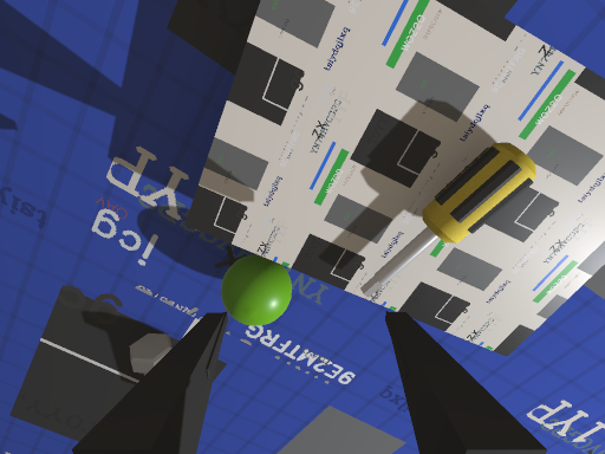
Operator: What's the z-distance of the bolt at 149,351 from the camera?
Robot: 21.7 cm from the camera.
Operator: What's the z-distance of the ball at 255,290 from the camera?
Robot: 16.9 cm from the camera.
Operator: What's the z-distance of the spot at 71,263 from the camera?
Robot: 21.0 cm from the camera.
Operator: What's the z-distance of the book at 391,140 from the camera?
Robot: 14.1 cm from the camera.
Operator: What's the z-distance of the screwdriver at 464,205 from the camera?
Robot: 13.0 cm from the camera.
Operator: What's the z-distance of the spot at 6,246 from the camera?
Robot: 20.6 cm from the camera.
